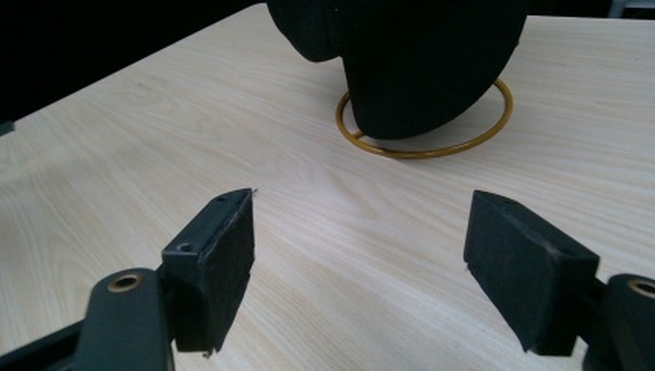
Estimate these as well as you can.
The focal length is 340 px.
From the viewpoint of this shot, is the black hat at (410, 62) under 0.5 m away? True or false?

true

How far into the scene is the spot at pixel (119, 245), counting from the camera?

approx. 0.269 m

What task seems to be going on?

Possibly picking up a black cap

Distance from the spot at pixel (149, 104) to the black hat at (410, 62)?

approx. 0.397 m

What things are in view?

Black cap, yellowish-brown ring, wood-grain table, gripper jaws

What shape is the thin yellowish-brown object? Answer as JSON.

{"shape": "ring"}

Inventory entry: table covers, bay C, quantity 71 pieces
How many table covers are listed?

The inventory lists 71 pieces.

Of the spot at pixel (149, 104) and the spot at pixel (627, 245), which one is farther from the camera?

the spot at pixel (149, 104)

